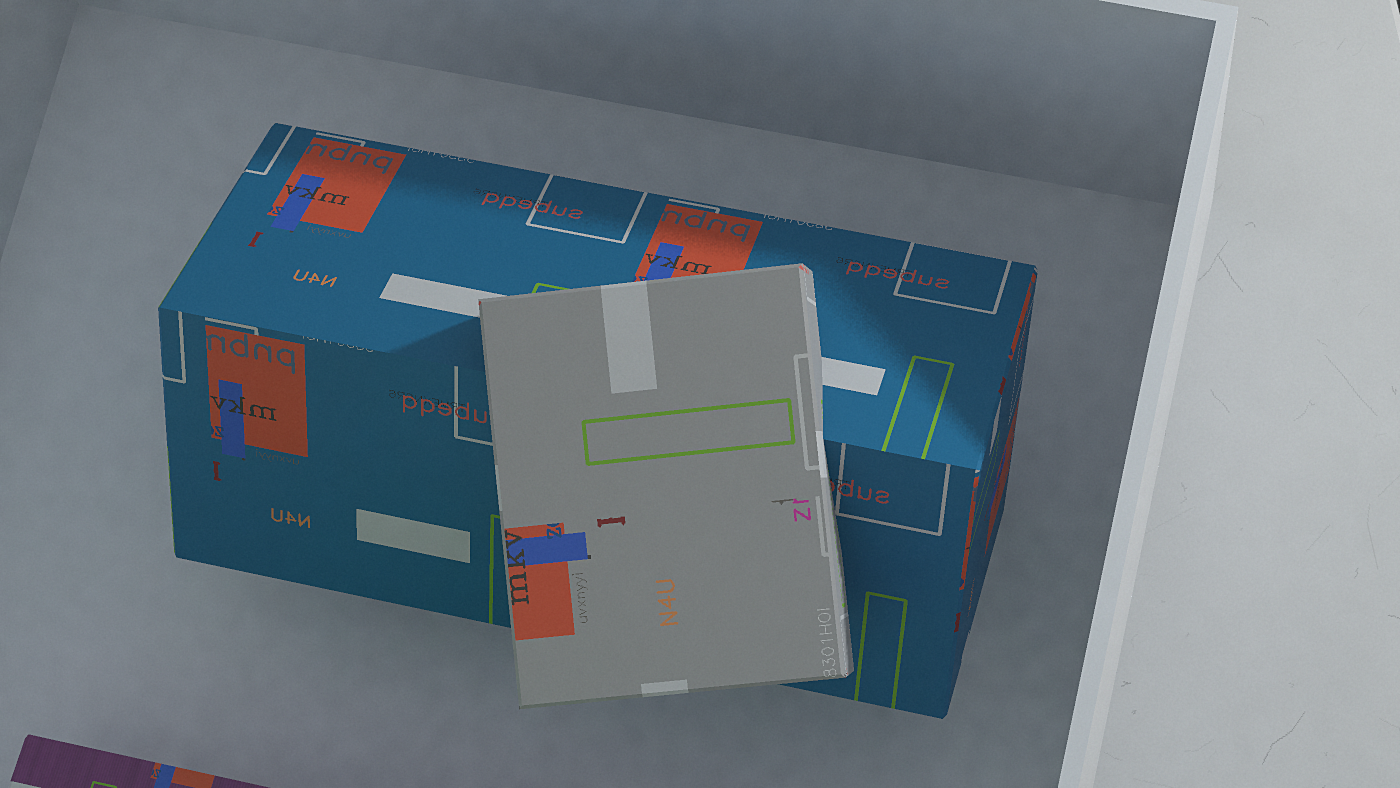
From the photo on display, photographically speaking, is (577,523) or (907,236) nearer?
(577,523)

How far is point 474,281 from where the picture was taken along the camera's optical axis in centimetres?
74.9

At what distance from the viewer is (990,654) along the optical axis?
31.49 inches

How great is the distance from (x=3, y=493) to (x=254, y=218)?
122 millimetres

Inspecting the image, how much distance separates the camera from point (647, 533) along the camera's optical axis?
0.708 m

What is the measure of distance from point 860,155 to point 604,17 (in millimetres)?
82

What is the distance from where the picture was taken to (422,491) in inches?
29.53

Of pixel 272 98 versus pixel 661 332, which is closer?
pixel 661 332

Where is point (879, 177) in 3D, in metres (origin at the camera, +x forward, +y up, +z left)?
(0.838, 0.054, -0.045)

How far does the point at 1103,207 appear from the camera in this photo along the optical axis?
83.0cm

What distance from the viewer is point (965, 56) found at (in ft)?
2.518

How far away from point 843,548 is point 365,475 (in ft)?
0.358

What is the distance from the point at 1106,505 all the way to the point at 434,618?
16.5 centimetres

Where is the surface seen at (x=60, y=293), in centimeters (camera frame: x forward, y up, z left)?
(85.1, 2.5, 16.2)

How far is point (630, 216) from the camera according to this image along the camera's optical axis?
0.771 metres

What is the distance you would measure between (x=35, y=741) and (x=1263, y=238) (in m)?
0.319

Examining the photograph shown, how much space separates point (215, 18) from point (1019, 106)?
213 mm

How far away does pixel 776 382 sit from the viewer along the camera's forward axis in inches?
27.77

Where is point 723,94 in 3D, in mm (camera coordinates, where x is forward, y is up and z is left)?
(827, 74, -6)

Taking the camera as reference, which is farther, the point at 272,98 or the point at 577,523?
the point at 272,98

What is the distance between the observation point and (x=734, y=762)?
0.798 m
